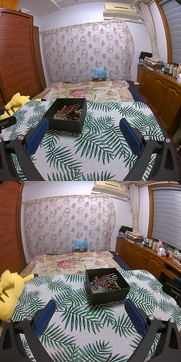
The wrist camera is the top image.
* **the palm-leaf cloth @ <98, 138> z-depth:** 9.1 inches
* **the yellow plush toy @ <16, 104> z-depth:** 21.9 inches
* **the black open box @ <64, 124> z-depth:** 9.6 inches
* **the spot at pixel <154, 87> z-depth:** 49.5 inches
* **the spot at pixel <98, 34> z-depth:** 69.7 inches
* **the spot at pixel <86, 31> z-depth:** 69.5 inches
